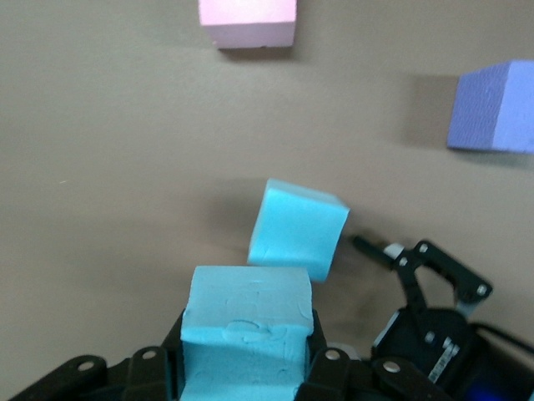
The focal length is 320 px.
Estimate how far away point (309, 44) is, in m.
0.265
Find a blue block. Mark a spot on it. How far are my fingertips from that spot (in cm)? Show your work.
Where the fingertips would meet: pixel (249, 326), depth ≈ 16.4 cm
Blue block: pixel (247, 323), depth ≈ 13.0 cm
Forward = object depth − fingertip depth = 13.0 − 16.4 = -3.4 cm
Right of the fingertips ≈ 0.1 cm
Down from the fingertips ≈ -1.4 cm
Distance = √(forward² + right² + down²) = √((-3.4)² + 0.1² + (-1.4)²) = 3.7 cm
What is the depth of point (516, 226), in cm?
29.6
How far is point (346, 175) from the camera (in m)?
0.287
